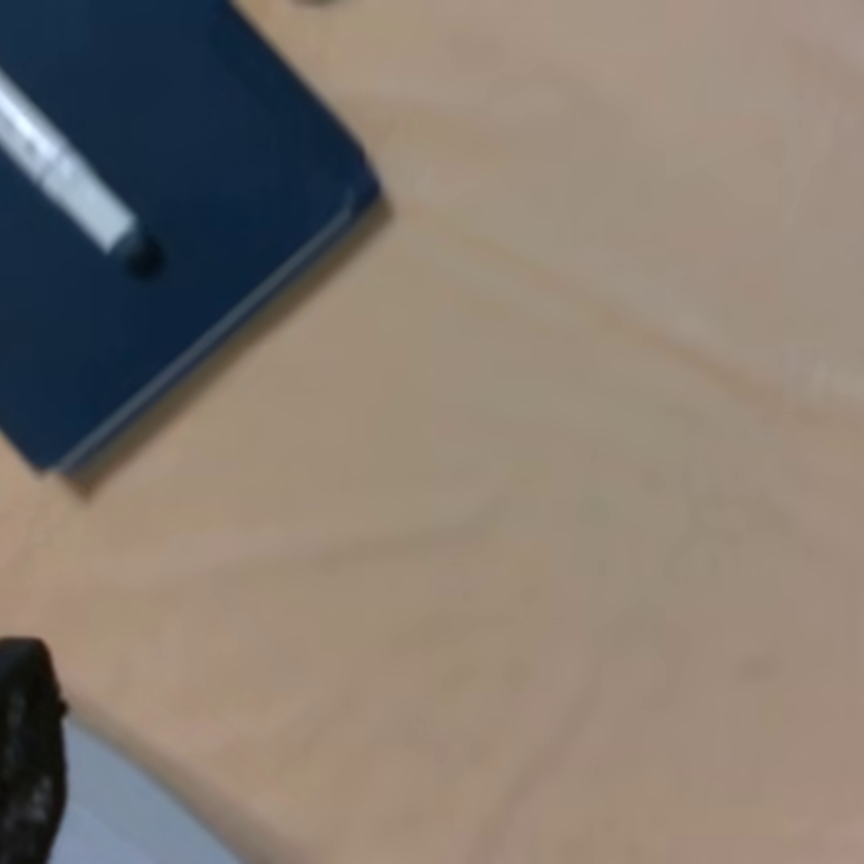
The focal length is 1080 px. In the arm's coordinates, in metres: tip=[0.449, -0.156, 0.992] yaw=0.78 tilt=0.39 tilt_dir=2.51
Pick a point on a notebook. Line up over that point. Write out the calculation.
Notebook: pixel (114, 252)
Going straight down, the gripper lands at: (491, 520)
Offset right in the image: about -0.127 m
Offset up in the image: about 0.092 m
Image right, in the arm's axes = (cos(yaw), sin(yaw)) = (cos(0.78), sin(0.78)) = (0.711, 0.703)
Image up, in the arm's axes = (-sin(yaw), cos(yaw)) = (-0.703, 0.711)
Move = offset right * image right + offset up * image up = -0.127 * (0.711, 0.703) + 0.092 * (-0.703, 0.711) = (-0.155, -0.024) m
Target = tip + move = (0.449, -0.156) + (-0.155, -0.024) = (0.294, -0.180) m
Length of the move = sqrt((-0.155)^2 + (-0.024)^2) = 0.157 m
Already lined up (within 0.02 m)? 0.157 >= 0.02, so no
